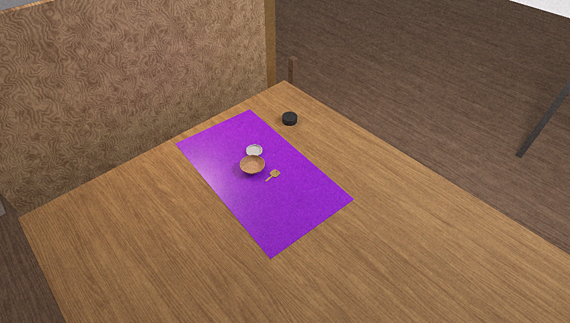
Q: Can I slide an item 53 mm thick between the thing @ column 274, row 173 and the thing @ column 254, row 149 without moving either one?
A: Yep
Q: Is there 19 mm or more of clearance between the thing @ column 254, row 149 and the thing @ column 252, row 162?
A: Nope
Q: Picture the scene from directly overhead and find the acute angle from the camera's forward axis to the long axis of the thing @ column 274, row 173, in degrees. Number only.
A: 41
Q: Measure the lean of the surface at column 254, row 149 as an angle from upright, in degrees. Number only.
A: 88
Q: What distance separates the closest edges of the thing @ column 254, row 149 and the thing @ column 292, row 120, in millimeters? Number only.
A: 151
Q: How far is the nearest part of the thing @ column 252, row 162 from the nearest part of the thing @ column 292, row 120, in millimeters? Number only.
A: 203
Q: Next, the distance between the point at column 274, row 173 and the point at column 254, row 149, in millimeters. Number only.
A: 133
